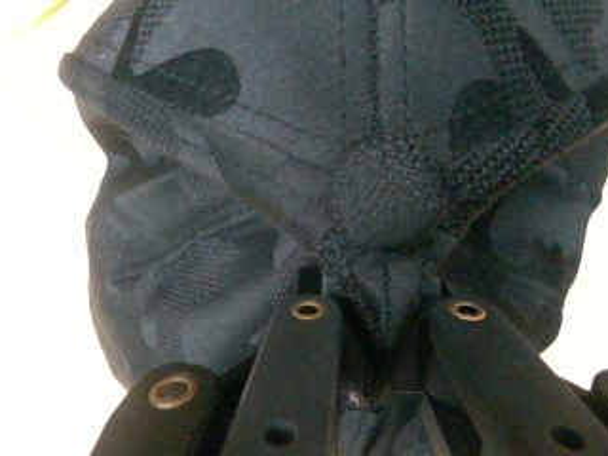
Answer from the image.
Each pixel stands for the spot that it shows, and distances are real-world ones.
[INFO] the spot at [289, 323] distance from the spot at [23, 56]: 0.237 m
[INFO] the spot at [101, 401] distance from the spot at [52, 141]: 0.141 m
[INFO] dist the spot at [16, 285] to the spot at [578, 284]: 0.297 m
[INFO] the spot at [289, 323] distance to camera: 0.071 m
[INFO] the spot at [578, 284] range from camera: 0.207 m
